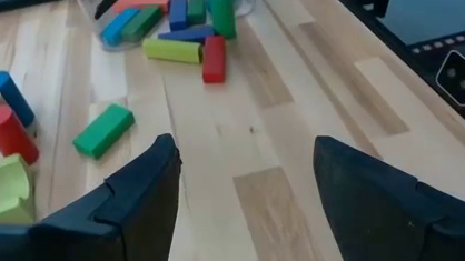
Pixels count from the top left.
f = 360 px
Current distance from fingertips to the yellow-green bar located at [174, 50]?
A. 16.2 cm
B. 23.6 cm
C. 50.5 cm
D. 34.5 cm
D
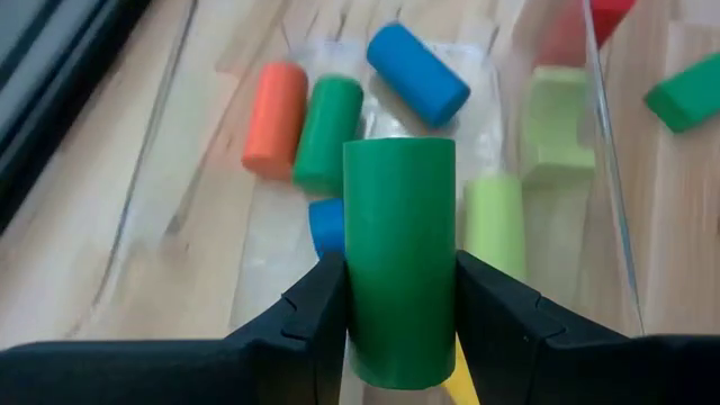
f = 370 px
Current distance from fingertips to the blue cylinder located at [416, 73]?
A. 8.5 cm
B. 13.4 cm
B
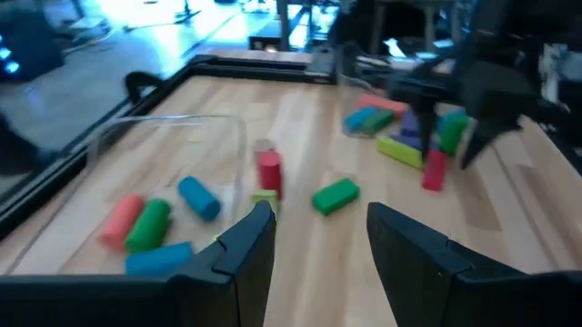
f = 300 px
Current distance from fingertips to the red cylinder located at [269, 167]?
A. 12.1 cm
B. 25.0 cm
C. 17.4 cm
B
